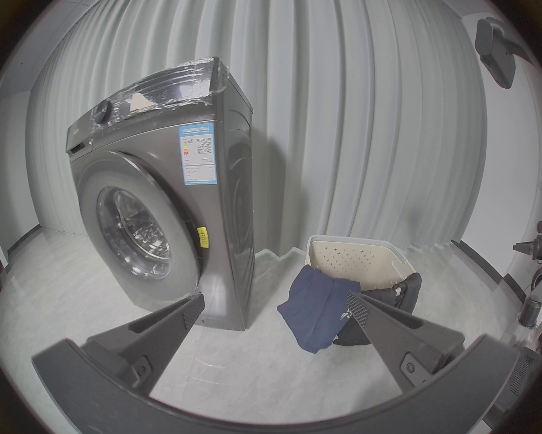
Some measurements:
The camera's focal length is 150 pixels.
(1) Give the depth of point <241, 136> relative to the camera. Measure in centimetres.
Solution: 39.8 centimetres
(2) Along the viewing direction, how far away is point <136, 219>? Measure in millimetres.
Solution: 402 millimetres
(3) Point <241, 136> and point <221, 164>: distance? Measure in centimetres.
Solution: 18.5 centimetres
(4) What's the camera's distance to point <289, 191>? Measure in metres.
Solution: 0.806 metres
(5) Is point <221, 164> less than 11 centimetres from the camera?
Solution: no
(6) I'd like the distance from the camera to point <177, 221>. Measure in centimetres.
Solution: 25.9 centimetres
